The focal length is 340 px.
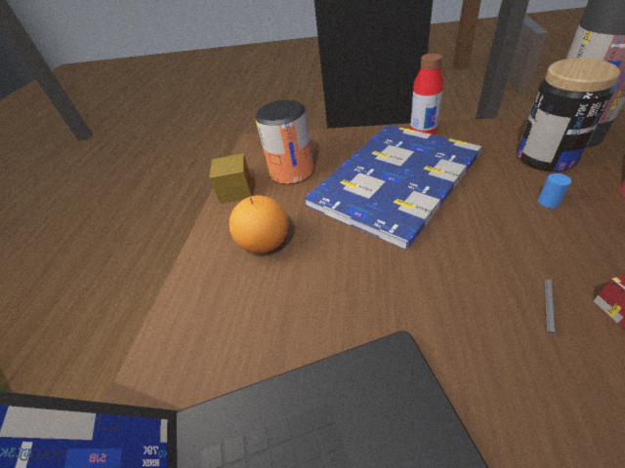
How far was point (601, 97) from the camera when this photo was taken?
40.0 cm

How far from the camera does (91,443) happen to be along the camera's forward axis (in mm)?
234

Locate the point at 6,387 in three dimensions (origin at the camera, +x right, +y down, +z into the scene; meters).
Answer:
(-1.236, 0.621, 1.353)

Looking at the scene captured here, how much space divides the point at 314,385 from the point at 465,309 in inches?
6.81

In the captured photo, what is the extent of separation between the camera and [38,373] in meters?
1.378

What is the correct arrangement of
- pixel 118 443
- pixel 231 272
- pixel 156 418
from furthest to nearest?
1. pixel 231 272
2. pixel 156 418
3. pixel 118 443

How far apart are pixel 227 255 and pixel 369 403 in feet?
0.838

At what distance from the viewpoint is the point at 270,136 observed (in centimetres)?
47.8

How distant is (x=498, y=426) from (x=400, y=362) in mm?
87

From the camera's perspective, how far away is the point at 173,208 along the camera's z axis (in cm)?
206.0

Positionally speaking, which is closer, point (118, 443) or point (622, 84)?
point (118, 443)

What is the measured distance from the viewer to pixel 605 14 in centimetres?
40.5

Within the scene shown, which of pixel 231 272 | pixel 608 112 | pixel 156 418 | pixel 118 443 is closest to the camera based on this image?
pixel 118 443

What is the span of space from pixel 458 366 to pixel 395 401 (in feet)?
0.237

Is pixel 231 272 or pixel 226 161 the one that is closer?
pixel 231 272

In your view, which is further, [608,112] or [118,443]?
[608,112]

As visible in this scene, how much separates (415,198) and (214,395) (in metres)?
0.339

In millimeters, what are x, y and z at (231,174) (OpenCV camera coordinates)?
(-118, -88, 492)

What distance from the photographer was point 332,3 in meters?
1.729

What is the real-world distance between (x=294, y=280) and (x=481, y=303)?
0.206 metres

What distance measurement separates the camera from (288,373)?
0.311m

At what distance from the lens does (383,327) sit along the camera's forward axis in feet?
1.133

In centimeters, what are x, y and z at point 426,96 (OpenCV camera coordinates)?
(18.2, -22.1, 53.5)
